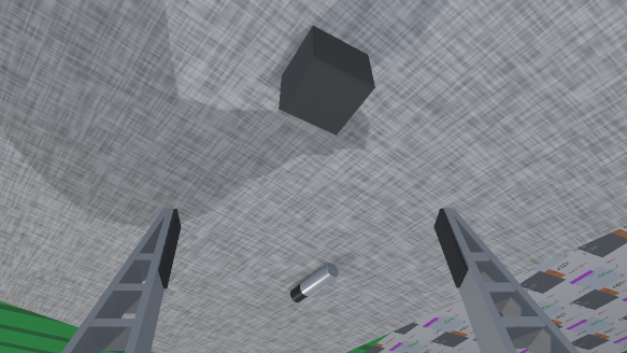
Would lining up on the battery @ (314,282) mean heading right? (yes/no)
Yes.
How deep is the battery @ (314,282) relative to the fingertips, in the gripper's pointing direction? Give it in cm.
8.0 cm forward.
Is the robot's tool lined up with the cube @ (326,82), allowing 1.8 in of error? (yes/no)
Yes.
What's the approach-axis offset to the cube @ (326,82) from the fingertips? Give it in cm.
5.3 cm along the approach axis.
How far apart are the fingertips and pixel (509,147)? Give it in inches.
5.5 in from the fingertips.
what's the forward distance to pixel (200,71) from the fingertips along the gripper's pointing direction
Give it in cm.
Approximately 8.5 cm.
